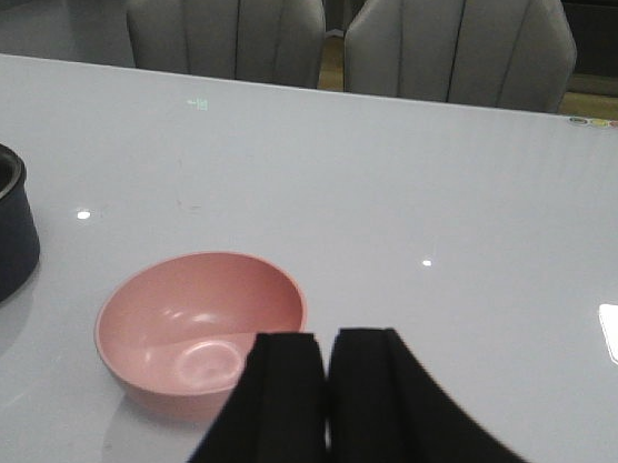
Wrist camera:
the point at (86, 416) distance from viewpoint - 35.7 cm
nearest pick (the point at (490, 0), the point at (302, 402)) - the point at (302, 402)
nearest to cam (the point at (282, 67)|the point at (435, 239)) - the point at (435, 239)
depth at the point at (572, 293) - 47.6 cm
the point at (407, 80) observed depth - 123.1 cm
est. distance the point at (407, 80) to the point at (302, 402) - 122.0 cm
